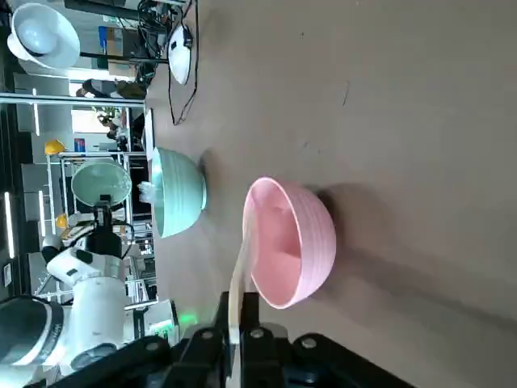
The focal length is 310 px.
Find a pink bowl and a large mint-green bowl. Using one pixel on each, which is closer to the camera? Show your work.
Pink bowl: pixel (292, 258), depth ~ 32.7 cm
Large mint-green bowl: pixel (176, 178), depth ~ 60.9 cm
Comparison: 32.7 < 60.9
Closer to the camera: pink bowl
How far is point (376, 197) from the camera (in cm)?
24.0
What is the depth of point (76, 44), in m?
0.641
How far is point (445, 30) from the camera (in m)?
0.183
